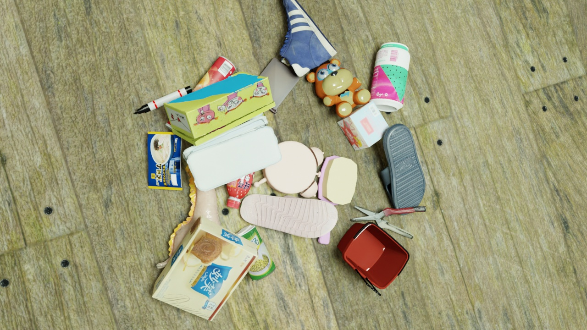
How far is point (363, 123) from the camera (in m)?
1.04
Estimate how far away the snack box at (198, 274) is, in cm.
94.6
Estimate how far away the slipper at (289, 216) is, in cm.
104.3
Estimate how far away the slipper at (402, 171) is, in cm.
109.9
